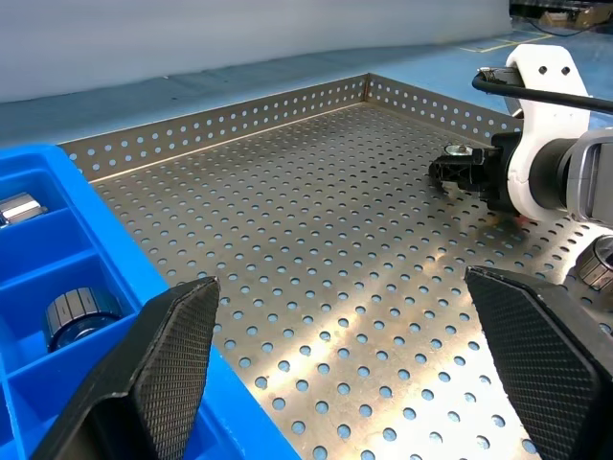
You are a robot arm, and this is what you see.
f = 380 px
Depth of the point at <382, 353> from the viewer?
228 millimeters
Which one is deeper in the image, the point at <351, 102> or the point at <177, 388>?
The point at <351, 102>
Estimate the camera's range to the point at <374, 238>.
314 millimeters
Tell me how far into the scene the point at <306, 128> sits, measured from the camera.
490 millimeters
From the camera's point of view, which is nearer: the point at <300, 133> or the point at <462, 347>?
The point at <462, 347>
